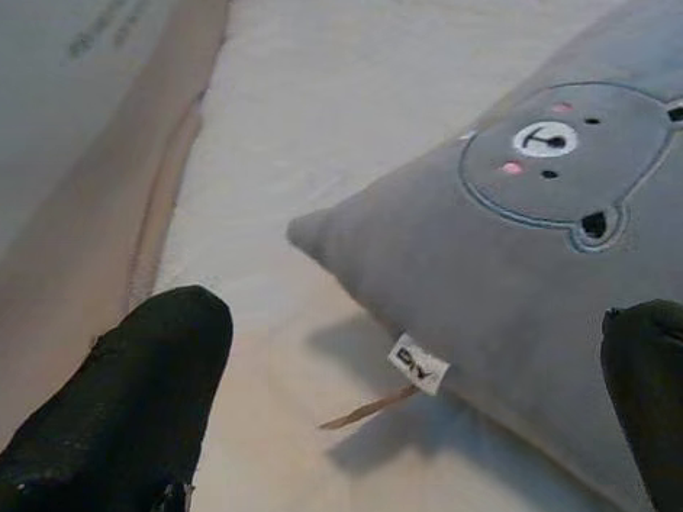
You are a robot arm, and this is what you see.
From the camera's viewpoint, is the surface at (x=454, y=176) closer in than the surface at (x=477, y=39)? Yep.
From the camera's viewpoint, is the small tag at (x=415, y=363) closer in than the surface at (x=2, y=145)? Yep.
From the camera's viewpoint, is the surface at (x=308, y=480) closer in than the surface at (x=32, y=244)? Yep.
From the camera's viewpoint, is the surface at (x=451, y=51) closer in than the surface at (x=83, y=197)? Nope.
The surface at (x=32, y=244) to the small tag at (x=415, y=363), how far? Reply in plain English. roughly 24.3 centimeters
